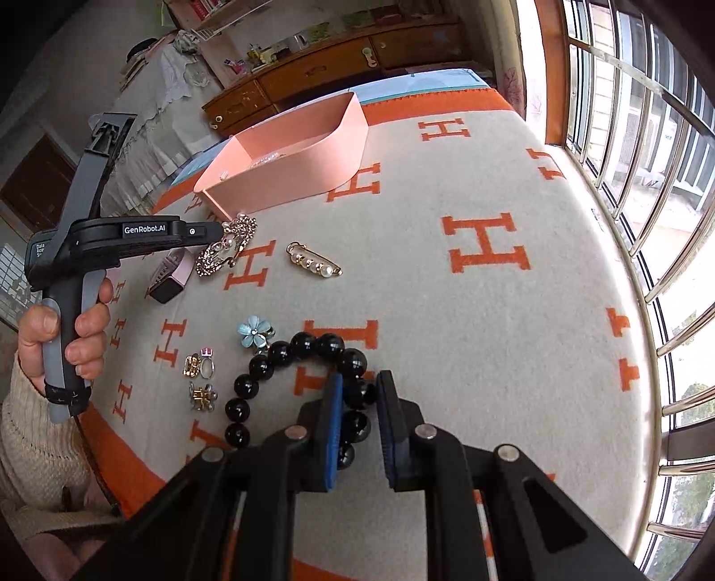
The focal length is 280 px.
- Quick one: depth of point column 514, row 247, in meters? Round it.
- 0.14 m
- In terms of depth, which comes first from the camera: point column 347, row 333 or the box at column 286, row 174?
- point column 347, row 333
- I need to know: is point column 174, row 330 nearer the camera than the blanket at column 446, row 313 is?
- no
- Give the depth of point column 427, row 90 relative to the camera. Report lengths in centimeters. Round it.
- 27 cm
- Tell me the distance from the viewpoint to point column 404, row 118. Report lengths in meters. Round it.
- 0.24 m
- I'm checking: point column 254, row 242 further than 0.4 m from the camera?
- no
